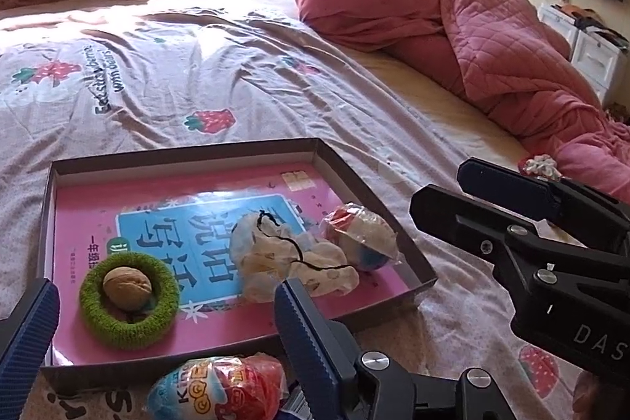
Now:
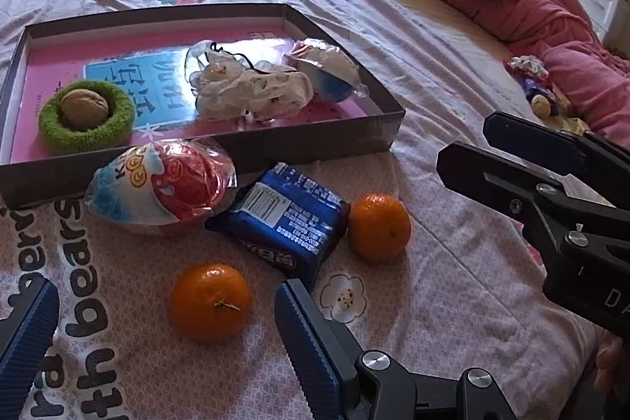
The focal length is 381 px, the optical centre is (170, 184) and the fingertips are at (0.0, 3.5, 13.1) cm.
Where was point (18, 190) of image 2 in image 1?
[68, 383]
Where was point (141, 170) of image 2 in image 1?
[205, 399]
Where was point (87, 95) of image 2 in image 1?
[131, 277]
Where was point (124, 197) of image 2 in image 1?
[186, 418]
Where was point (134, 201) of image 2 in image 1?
out of view
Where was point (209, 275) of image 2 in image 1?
out of view
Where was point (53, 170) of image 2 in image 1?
[105, 369]
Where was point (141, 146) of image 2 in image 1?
[198, 357]
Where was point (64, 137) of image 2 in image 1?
[111, 328]
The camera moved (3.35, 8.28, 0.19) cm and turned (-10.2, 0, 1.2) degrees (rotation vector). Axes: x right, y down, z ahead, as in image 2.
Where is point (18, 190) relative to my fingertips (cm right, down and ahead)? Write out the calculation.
Match in image 1: (68, 383)
Lens distortion: too large to triangulate
Depth ≈ 22.6 cm
Right of the camera ≈ -9.5 cm
Down from the camera ≈ 0.4 cm
Offset = (right, down, depth) − fingertips = (-9.5, 0.4, 22.6) − (0.0, 3.5, 13.1) = (-9.5, -3.1, 9.5) cm
Would closing now pinch that exact spot? no
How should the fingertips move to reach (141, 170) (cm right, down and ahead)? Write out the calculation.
Match in image 1: (205, 399)
Lens distortion: too large to triangulate
Depth ≈ 18.4 cm
Right of the camera = (x − centre x) × depth / focal length = (141 − 170) × 18.4 / 381 = -1.4 cm
Down from the camera = (y − centre y) × depth / focal length = (170 − 184) × 18.4 / 381 = -0.7 cm
Offset = (right, down, depth) − fingertips = (-1.4, -0.7, 18.4) − (0.0, 3.5, 13.1) = (-1.4, -4.2, 5.3) cm
Would closing now pinch that exact spot? no
